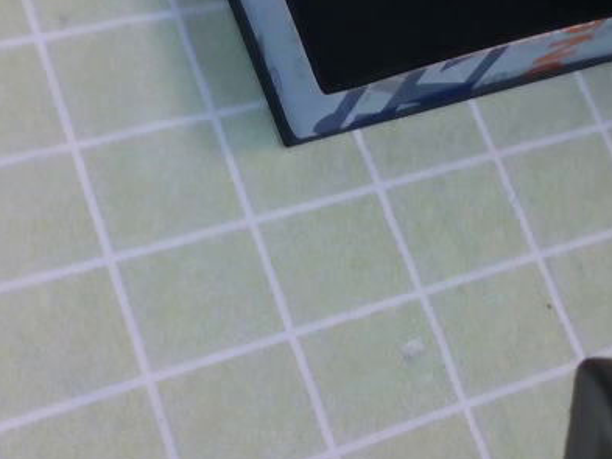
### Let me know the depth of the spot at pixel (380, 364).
Estimated at 12.2 in.

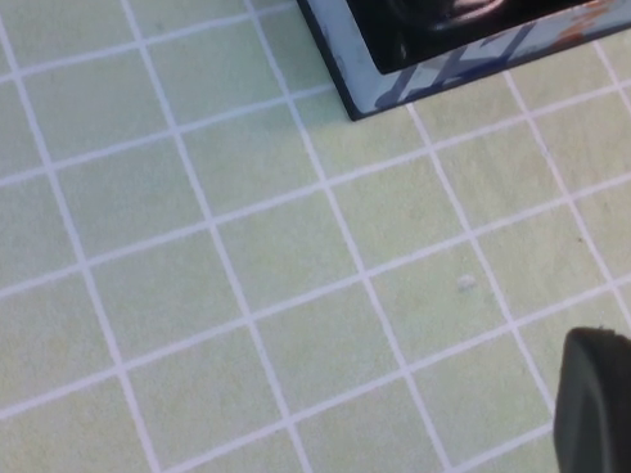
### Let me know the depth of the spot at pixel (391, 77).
Estimated at 11.6 in.

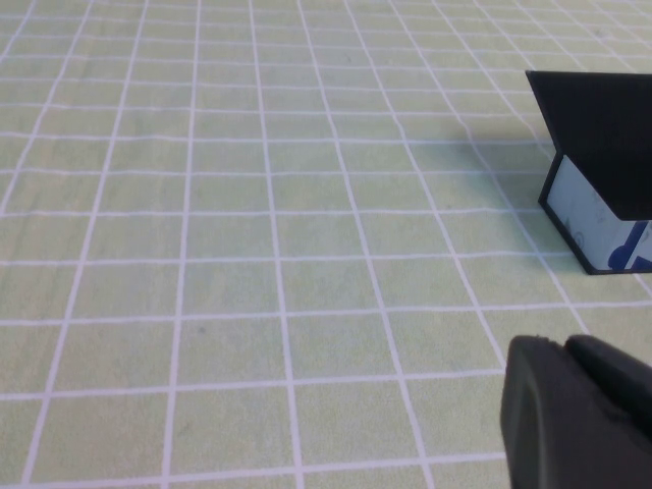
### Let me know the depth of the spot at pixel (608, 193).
Estimated at 13.1 in.

